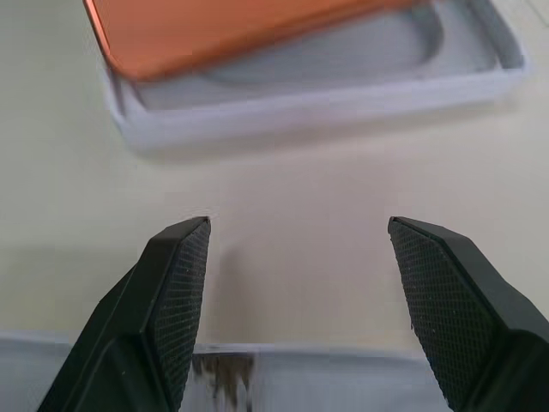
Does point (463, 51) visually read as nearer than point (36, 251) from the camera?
No

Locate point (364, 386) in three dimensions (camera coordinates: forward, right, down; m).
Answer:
(0.106, 0.030, 0.058)

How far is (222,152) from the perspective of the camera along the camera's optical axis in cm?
13.6

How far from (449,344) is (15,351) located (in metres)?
0.114

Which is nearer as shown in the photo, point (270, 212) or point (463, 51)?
point (270, 212)

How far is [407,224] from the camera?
0.093 metres

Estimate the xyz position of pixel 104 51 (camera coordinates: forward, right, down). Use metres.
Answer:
(0.129, -0.064, -0.059)

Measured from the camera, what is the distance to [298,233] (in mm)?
126

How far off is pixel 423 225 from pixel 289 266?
0.048 metres

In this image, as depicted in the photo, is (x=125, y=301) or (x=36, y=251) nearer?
(x=125, y=301)

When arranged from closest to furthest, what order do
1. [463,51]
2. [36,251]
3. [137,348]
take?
[137,348]
[36,251]
[463,51]

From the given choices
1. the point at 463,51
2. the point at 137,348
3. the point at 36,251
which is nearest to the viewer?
the point at 137,348

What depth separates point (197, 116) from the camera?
138 millimetres

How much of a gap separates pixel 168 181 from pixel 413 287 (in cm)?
9.1

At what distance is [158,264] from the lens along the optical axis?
0.068 metres

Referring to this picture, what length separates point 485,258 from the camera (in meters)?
0.071

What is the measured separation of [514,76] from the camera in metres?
0.176

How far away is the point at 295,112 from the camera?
0.148 metres

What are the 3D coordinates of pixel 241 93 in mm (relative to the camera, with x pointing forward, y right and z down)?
(146, -12, -48)

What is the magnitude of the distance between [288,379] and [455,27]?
198 millimetres

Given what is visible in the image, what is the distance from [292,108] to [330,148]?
0.025 m

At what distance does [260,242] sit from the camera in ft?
0.401
